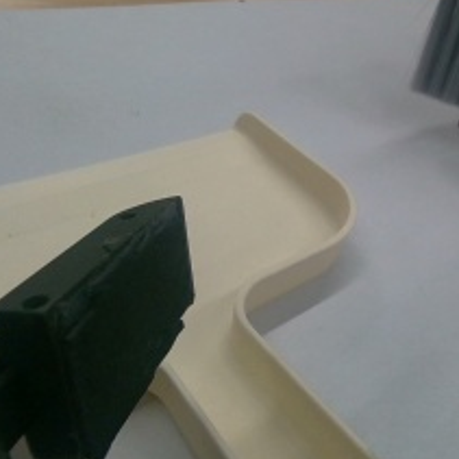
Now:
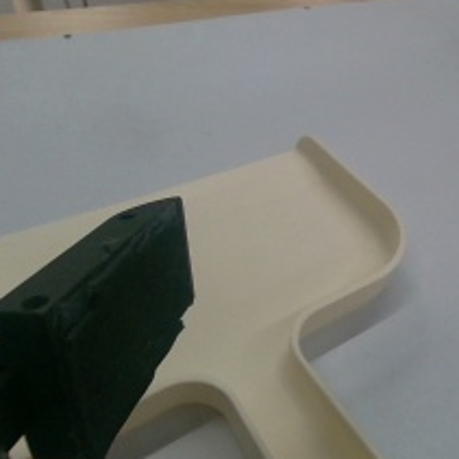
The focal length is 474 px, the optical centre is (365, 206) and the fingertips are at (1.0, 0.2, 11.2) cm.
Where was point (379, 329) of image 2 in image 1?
[332, 300]
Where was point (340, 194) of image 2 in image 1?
[283, 169]
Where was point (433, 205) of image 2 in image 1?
[379, 184]
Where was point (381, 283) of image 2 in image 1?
[332, 251]
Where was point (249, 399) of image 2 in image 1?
[194, 379]
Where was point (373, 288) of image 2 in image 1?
[323, 258]
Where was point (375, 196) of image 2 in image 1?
[320, 167]
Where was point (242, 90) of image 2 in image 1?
[173, 72]
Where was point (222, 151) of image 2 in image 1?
[154, 128]
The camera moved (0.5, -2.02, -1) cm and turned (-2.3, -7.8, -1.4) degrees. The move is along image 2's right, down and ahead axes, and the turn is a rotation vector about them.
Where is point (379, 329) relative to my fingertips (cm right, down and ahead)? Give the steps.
Match in image 1: (332, 300)
Lens distortion: small
With the camera's turn undone = (332, 300) rotated by (2.3, 7.8, 1.4) degrees = (395, 280)
Shift in y = 280 - 329 = -49 px
Pixels from centre = 280 - 206 = 74 px
Depth = (focal length · move down - pixels from centre · move ahead) / shift = (474 · (-2.02) - 74 · (-1)) / (-49) = (-957.48 - (-74)) / (-49) = -883.48 / (-49) = 18.0 cm
Right of the camera = (x - centre x) · depth / focal length = (379 - 365) · 18.0 / 474 = 0.5 cm
Down from the camera = (y - centre y) · depth / focal length = (329 - 206) · 18.0 / 474 = 4.7 cm
From the fingertips = (right, down, depth) - fingertips = (0.5, 4.7, 18.0) - (1.0, 0.2, 11.2) = (-0.5, 4.5, 6.8) cm
Is that point where the fingertips would close? no
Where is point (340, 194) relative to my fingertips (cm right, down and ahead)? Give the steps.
Match in image 1: (283, 169)
Lens distortion: small
With the camera's turn undone = (283, 169) rotated by (2.3, 7.8, 1.4) degrees = (349, 149)
Shift in y = 149 - 194 = -45 px
Pixels from centre = 149 - 206 = -57 px
Depth = (focal length · move down - pixels from centre · move ahead) / shift = (474 · (-2.02) - (-57) · (-1)) / (-45) = (-957.48 - 57) / (-45) = -1014.48 / (-45) = 22.5 cm
Right of the camera = (x - centre x) · depth / focal length = (340 - 365) · 22.5 / 474 = -1.2 cm
Down from the camera = (y - centre y) · depth / focal length = (194 - 206) · 22.5 / 474 = -0.6 cm
From the fingertips = (right, down, depth) - fingertips = (-1.2, -0.6, 22.5) - (1.0, 0.2, 11.2) = (-2.2, -0.8, 11.3) cm
Is that point where the fingertips would close? no
